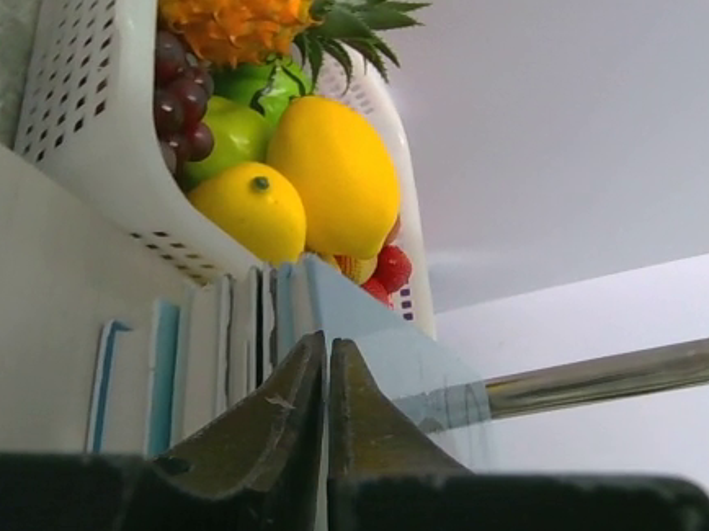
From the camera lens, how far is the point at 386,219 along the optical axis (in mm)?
338

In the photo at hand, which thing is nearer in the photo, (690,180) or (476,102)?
(476,102)

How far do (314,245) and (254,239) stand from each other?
66 mm

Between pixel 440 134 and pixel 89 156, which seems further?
pixel 440 134

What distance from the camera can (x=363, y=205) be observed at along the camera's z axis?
327 mm

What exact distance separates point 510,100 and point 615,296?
37.8cm

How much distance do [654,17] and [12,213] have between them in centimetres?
44.1

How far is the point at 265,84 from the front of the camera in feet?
1.286

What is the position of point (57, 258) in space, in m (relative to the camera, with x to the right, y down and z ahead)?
(-0.099, -0.002, 0.212)

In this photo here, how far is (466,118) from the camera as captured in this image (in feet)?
1.832

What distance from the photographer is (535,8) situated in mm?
445

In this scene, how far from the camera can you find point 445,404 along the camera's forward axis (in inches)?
10.70

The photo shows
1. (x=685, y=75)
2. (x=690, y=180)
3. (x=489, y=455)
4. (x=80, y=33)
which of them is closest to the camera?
(x=80, y=33)

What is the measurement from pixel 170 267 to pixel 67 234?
0.057 metres

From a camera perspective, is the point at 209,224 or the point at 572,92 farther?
the point at 572,92

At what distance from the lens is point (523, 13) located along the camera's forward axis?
0.449 m

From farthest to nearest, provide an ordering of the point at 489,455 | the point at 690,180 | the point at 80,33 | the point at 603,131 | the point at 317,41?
the point at 690,180
the point at 603,131
the point at 317,41
the point at 489,455
the point at 80,33

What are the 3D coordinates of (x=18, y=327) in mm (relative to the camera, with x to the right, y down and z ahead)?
(-100, 19, 189)

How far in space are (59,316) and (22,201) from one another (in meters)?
0.038

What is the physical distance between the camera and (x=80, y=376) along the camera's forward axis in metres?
0.208

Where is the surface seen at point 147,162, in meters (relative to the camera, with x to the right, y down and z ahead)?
(-0.067, -0.033, 0.207)

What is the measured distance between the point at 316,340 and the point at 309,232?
19.6 cm

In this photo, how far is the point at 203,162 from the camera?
0.322 meters
